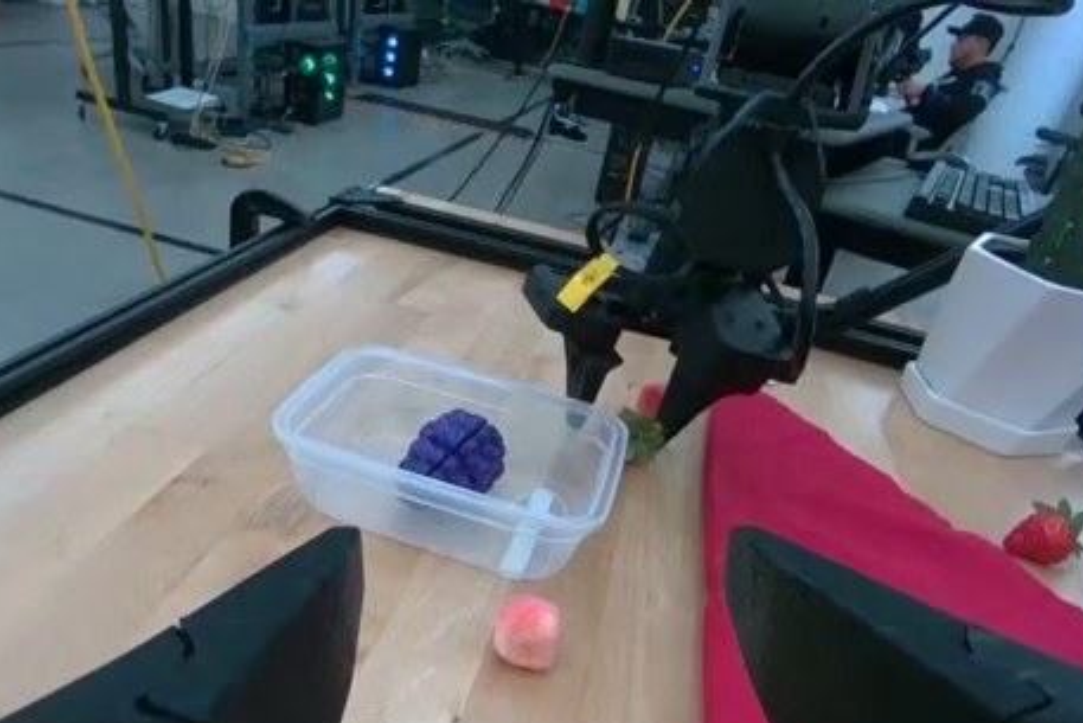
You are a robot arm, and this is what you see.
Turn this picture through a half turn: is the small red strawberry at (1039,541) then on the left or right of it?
Left
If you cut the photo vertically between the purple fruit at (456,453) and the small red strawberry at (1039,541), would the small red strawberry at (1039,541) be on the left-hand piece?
No
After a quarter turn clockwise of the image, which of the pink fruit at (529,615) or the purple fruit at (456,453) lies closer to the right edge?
The purple fruit
